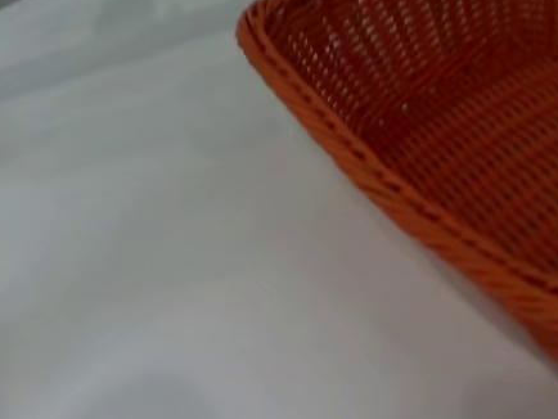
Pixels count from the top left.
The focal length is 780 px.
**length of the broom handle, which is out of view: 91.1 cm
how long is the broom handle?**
the broom handle is 91.1 cm long.

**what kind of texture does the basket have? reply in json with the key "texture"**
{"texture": "woven"}

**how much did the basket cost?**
i can't tell what the basket cost from a photo.

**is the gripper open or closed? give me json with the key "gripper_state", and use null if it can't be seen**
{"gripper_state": null}

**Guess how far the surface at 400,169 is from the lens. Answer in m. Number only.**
0.420

